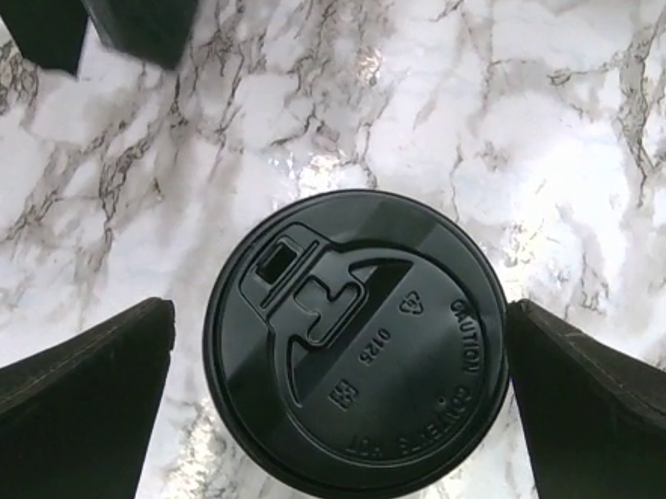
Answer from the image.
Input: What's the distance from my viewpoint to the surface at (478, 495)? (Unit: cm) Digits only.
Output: 26.7
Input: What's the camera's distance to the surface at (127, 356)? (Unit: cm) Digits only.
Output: 12.4
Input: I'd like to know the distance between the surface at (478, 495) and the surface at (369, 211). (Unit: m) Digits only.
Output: 0.171
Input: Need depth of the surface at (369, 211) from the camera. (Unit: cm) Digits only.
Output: 16.3
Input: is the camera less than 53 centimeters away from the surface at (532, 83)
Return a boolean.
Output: True
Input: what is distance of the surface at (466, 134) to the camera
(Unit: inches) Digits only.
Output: 11.9
